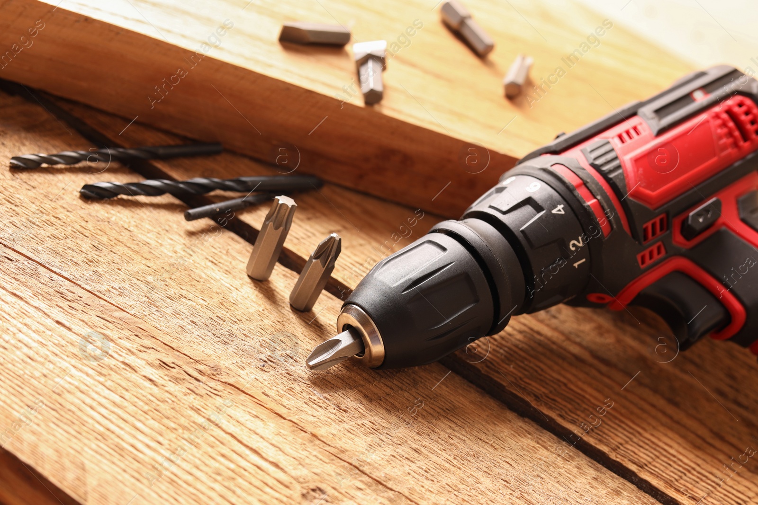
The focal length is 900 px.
(1) From this vantage point, how far off is the drill chuck?
Solution: I'd say 0.257m.
(2) Give me the range from the camera to the point at [708, 195].
Solution: It's 0.300m away.
(3) What distance separates the point at [485, 83] from the camera?
Solution: Roughly 0.358m from the viewpoint.
(4) What's the depth to the point at [557, 106]?
Solution: Its depth is about 0.361m.
(5) How much distance separates the camera from the point at [386, 203]?
Solution: 0.348m.
